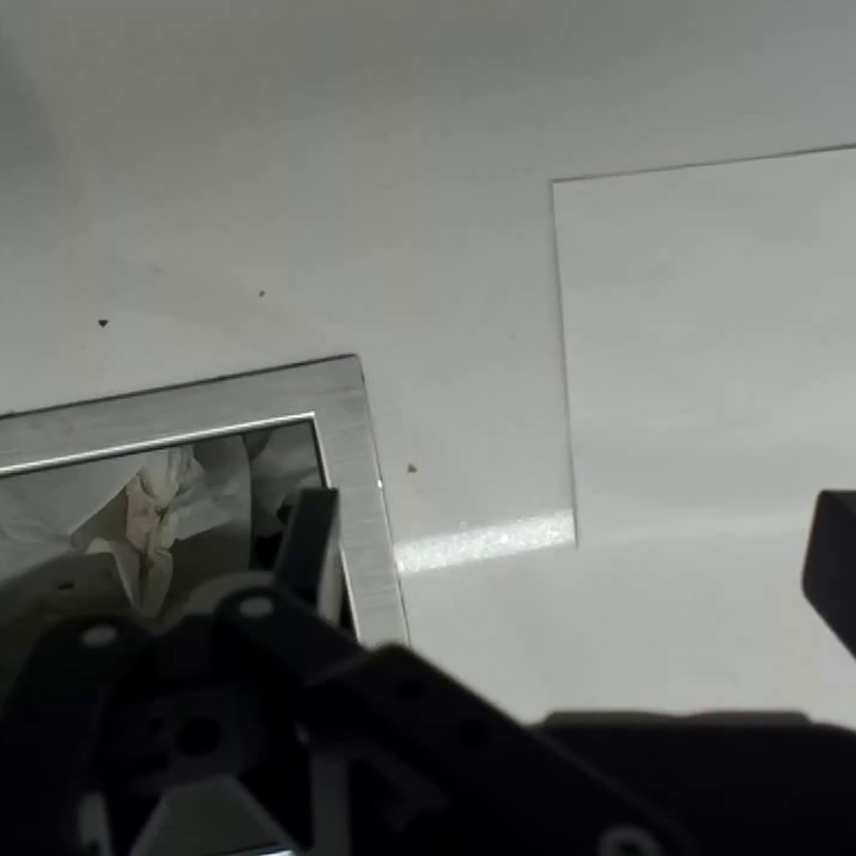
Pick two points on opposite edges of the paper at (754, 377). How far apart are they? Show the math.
Actual size: about 12.4 cm
Opposite edges: (739, 163), (766, 533)
Size in pixels = sqrt((766 - 739)^2 + (533 - 163)^2) = 371 px
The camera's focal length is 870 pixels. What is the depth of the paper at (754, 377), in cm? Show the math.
Depth = focal length * actual size / size in pixels = 870 * 12.4 / 371 = 29.1 cm
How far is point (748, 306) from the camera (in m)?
0.282
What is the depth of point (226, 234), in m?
0.264
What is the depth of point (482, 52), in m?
0.257
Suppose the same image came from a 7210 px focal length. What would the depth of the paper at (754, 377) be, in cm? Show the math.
Depth = focal length * actual size / size in pixels = 7210 * 12.4 / 371 = 241.0 cm
